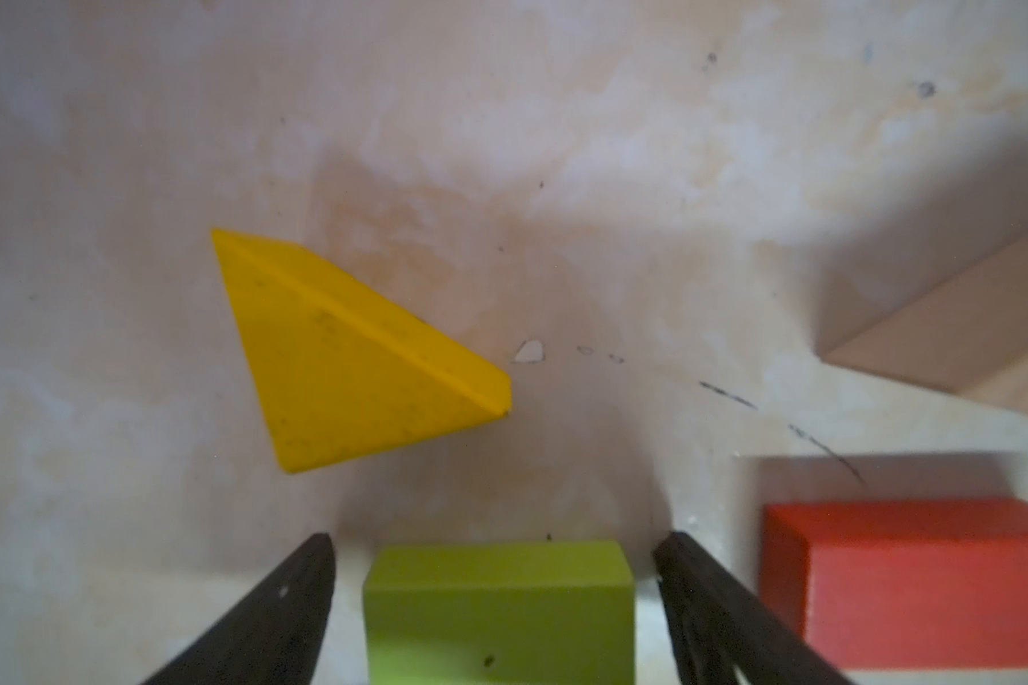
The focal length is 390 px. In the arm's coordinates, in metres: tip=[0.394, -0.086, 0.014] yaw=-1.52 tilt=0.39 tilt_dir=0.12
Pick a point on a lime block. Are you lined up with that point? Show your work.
Lime block: at (500, 609)
Spot straight below the gripper: (496, 556)
Offset right in the image ≈ 0.001 m
Offset up in the image ≈ -0.004 m
Image right, in the arm's axes = (cos(yaw), sin(yaw)) = (cos(-1.52), sin(-1.52)) = (0.051, -0.999)
Image up, in the arm's axes = (-sin(yaw), cos(yaw)) = (0.999, 0.051)
Move = offset right × image right + offset up × image up = 0.001 × (0.051, -0.999) + (-0.004) × (0.999, 0.051) = (-0.004, -0.001) m
New position = tip + move = (0.394, -0.086) + (-0.004, -0.001) = (0.390, -0.087) m
Length of the move = √((-0.004)² + (-0.001)²) = 0.004 m
Lined up (within 0.02 m)? 0.004 < 0.02, so yes
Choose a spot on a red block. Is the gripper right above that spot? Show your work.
Red block: at (903, 576)
Spot straight below the gripper: (496, 556)
Offset right in the image ≈ 0.085 m
Offset up in the image ≈ 0.005 m, after correcting for the viewing angle (in raw pixels, the point is below the landing spot)
Image right, in the arm's axes = (cos(yaw), sin(yaw)) = (cos(-1.52), sin(-1.52)) = (0.051, -0.999)
Image up, in the arm's axes = (-sin(yaw), cos(yaw)) = (0.999, 0.051)
Move = offset right × image right + offset up × image up = 0.085 × (0.051, -0.999) + 0.005 × (0.999, 0.051) = (0.009, -0.085) m
New position = tip + move = (0.394, -0.086) + (0.009, -0.085) = (0.403, -0.171) m
Length of the move = √(0.009² + (-0.085)²) = 0.085 m
Lined up (within 0.02 m)? 0.085 ≥ 0.02, so no
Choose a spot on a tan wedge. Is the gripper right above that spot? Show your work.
Tan wedge: at (939, 331)
Spot straight below the gripper: (496, 556)
Offset right in the image ≈ 0.086 m
Offset up in the image ≈ 0.053 m
Image right, in the arm's axes = (cos(yaw), sin(yaw)) = (cos(-1.52), sin(-1.52)) = (0.051, -0.999)
Image up, in the arm's axes = (-sin(yaw), cos(yaw)) = (0.999, 0.051)
Move = offset right × image right + offset up × image up = 0.086 × (0.051, -0.999) + 0.053 × (0.999, 0.051) = (0.057, -0.083) m
New position = tip + move = (0.394, -0.086) + (0.057, -0.083) = (0.451, -0.169) m
Length of the move = √(0.057² + (-0.083)²) = 0.101 m
Lined up (within 0.02 m)? 0.101 ≥ 0.02, so no
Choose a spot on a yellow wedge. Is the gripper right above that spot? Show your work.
Yellow wedge: at (350, 355)
Spot straight below the gripper: (496, 556)
Offset right in the image ≈ -0.023 m
Offset up in the image ≈ 0.050 m
Image right, in the arm's axes = (cos(yaw), sin(yaw)) = (cos(-1.52), sin(-1.52)) = (0.051, -0.999)
Image up, in the arm's axes = (-sin(yaw), cos(yaw)) = (0.999, 0.051)
Move = offset right × image right + offset up × image up = -0.023 × (0.051, -0.999) + 0.050 × (0.999, 0.051) = (0.049, 0.026) m
New position = tip + move = (0.394, -0.086) + (0.049, 0.026) = (0.443, -0.060) m
Length of the move = √(0.049² + 0.026²) = 0.055 m
Lined up (within 0.02 m)? 0.055 ≥ 0.02, so no
